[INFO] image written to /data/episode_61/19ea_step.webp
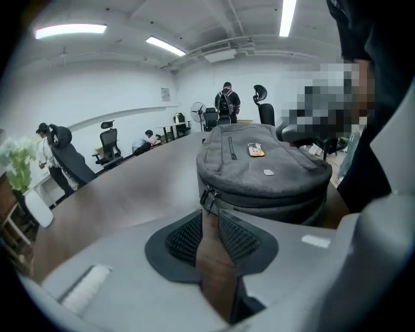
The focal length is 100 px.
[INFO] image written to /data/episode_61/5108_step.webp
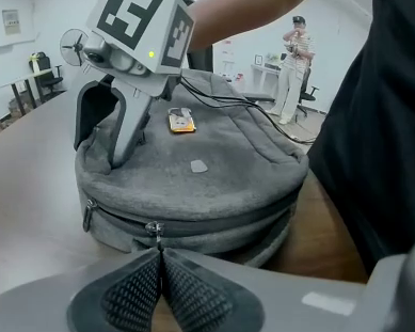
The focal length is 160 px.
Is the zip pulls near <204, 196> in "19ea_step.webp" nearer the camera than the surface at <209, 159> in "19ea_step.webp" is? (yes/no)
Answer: yes
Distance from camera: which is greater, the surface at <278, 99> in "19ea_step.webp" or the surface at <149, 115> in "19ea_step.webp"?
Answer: the surface at <149, 115> in "19ea_step.webp"
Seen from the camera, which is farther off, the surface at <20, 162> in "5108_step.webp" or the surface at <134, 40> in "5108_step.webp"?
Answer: the surface at <20, 162> in "5108_step.webp"
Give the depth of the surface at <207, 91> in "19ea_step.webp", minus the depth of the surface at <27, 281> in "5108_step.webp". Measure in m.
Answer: 3.06 m
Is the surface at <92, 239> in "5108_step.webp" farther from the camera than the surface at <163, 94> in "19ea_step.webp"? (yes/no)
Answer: no
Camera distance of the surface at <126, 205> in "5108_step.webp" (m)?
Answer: 0.11 m
